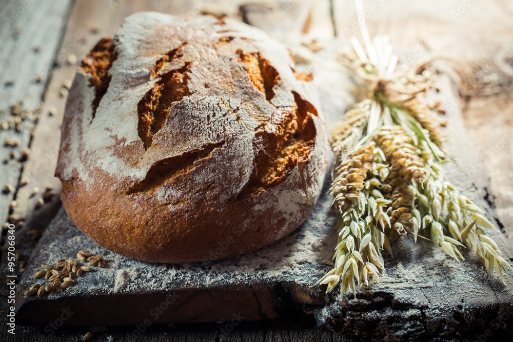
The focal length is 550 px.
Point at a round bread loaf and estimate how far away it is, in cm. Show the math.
Location: (189, 141)
Endpoints: (61, 145), (324, 135)
Span in pixels = sqrt((324 - 61)^2 + (145 - 135)^2) = 263 px
True span: about 21.0 cm
Distance = focal length * true span / span in pixels = 550 * 21.0 / 263 = 43.9 cm
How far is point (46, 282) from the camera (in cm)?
44.7
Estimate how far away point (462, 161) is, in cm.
51.2
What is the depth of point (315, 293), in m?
0.426
